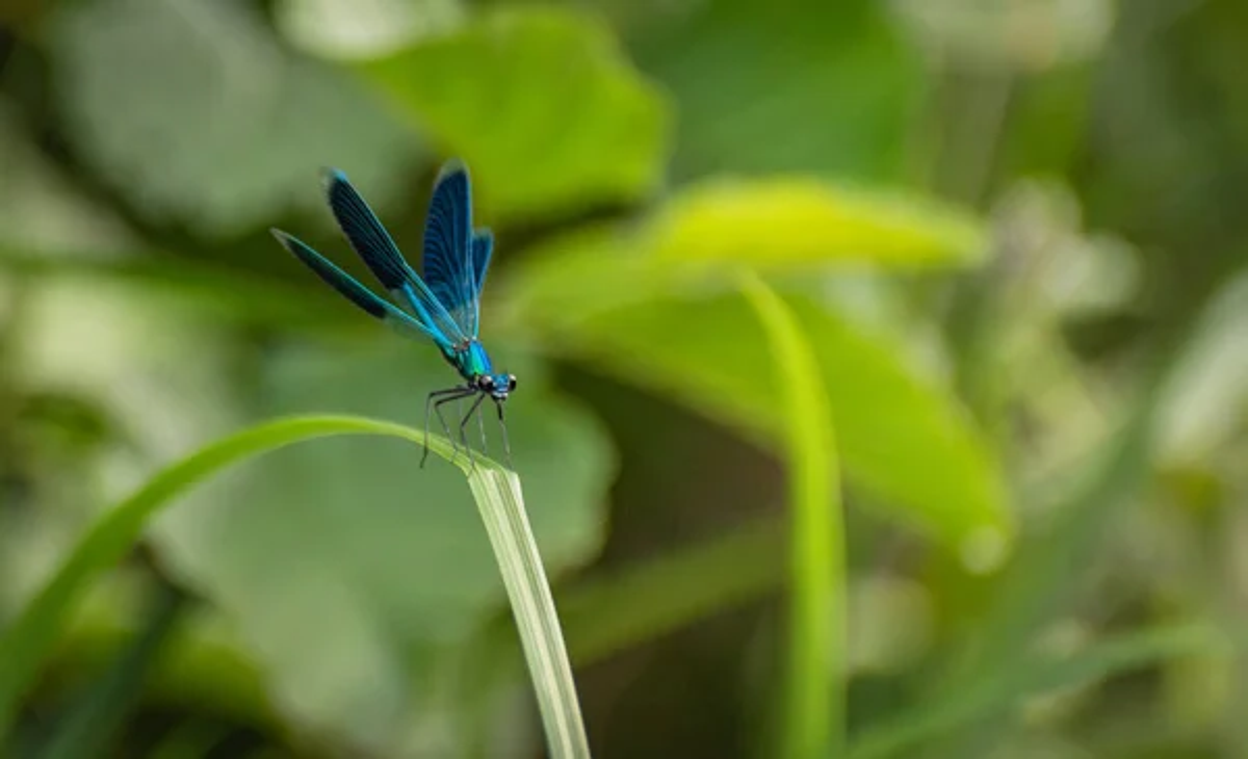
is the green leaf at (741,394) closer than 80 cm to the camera Yes.
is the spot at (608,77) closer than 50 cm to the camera Yes.
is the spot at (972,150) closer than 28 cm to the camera No.
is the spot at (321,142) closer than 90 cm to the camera Yes.
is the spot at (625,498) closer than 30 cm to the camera No.
